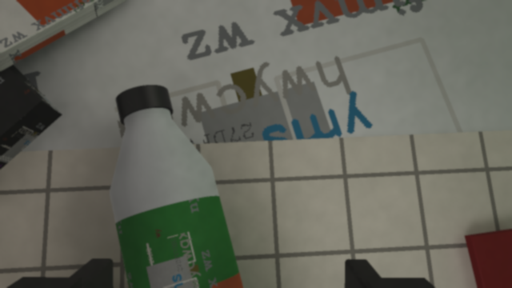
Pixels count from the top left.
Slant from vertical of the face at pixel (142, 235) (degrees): 69
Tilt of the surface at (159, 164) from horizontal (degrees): 26
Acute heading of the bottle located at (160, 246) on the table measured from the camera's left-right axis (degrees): 74
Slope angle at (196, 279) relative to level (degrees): 20
